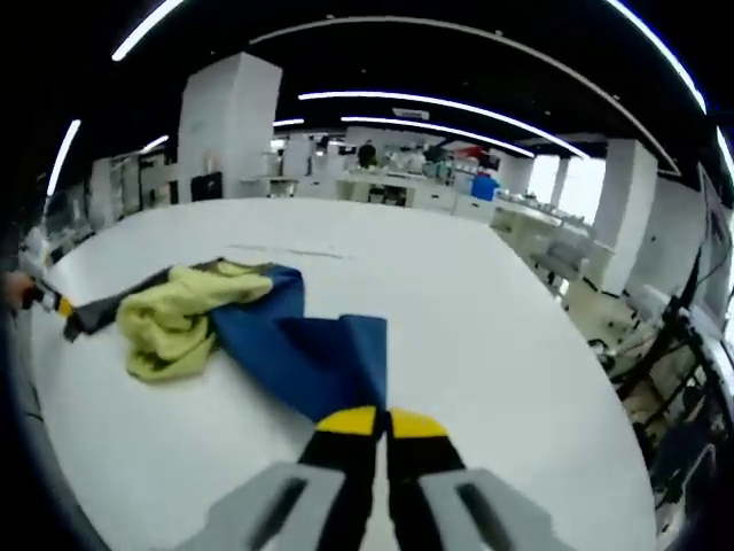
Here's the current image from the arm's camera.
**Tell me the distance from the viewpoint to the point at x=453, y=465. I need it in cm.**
6.0 centimeters

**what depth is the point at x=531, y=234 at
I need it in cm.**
262.0 centimeters

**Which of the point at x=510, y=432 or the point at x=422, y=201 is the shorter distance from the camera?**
The point at x=510, y=432

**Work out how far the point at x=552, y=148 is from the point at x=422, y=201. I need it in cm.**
543.4 centimeters

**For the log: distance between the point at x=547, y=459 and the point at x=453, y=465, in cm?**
18.0 centimeters

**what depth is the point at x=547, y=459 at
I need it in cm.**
14.0 centimeters

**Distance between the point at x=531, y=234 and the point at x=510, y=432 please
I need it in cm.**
322.0 centimeters

